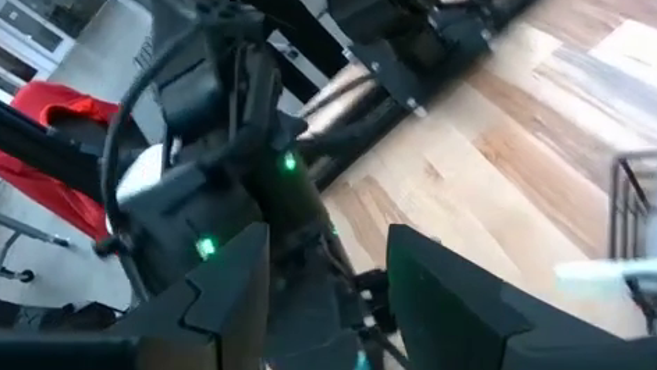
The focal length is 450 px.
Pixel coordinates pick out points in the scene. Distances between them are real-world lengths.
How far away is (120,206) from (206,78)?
84 millimetres

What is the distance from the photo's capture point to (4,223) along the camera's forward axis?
327.9 centimetres

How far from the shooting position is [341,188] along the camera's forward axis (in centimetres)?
56.5

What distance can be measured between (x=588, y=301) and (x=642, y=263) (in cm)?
12.0

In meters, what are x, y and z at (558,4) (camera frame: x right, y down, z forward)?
(0.241, -0.190, 0.490)

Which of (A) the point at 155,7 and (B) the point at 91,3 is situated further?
(B) the point at 91,3

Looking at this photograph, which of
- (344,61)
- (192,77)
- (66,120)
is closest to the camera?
(192,77)

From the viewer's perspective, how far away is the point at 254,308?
83 mm

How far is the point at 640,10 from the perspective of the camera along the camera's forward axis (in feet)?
1.398

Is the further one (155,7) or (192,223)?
(155,7)

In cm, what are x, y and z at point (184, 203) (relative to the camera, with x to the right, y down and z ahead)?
(-7.4, 1.0, 22.5)

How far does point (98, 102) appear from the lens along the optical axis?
1.396m

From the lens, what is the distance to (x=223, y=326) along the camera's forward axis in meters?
0.062

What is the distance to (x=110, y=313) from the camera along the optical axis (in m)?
0.659

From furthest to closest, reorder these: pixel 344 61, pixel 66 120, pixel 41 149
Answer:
pixel 66 120 → pixel 344 61 → pixel 41 149

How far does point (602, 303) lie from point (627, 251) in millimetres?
42

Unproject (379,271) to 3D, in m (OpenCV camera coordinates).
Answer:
(0.036, 0.063, 0.335)

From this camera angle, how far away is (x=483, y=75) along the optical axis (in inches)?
19.96

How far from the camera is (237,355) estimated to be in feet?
0.231

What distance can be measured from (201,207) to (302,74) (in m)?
1.294

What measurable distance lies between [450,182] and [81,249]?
3.200 meters

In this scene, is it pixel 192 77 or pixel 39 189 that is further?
pixel 39 189

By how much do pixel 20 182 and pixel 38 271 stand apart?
2.772m
